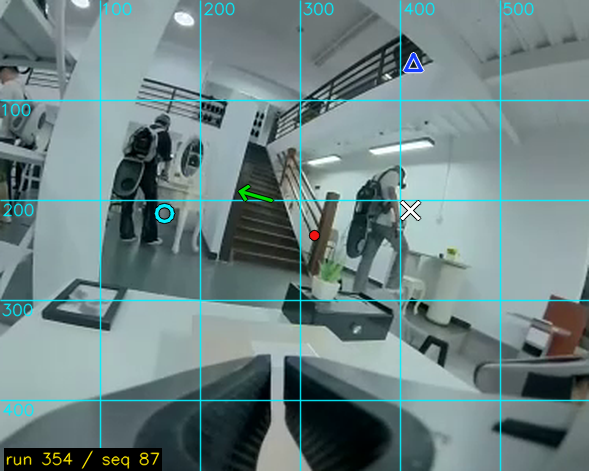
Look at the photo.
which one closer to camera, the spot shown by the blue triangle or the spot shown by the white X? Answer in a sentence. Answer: That would be the spot shown by the blue triangle.
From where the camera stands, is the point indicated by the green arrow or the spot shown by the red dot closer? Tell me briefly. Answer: the point indicated by the green arrow
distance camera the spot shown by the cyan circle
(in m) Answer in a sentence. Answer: Its depth is about 3.42 m.
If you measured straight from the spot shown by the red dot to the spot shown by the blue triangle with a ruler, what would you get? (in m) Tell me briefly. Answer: Looks like 3.02 m.
